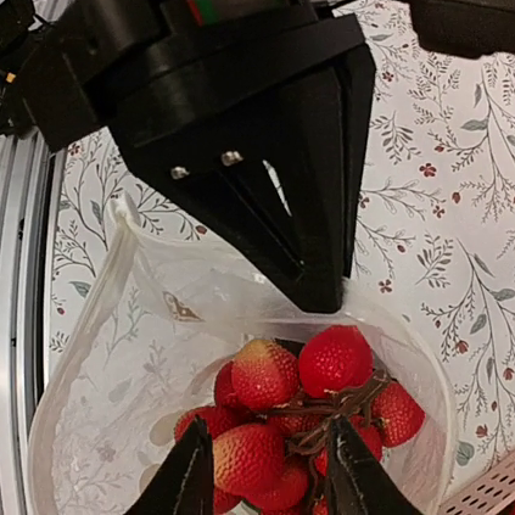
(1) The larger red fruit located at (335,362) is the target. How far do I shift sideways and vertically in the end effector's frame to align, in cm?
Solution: right by 3.2, down by 4.7
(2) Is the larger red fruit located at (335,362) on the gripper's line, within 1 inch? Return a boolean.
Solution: false
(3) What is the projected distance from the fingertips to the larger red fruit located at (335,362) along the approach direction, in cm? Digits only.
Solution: 7.2
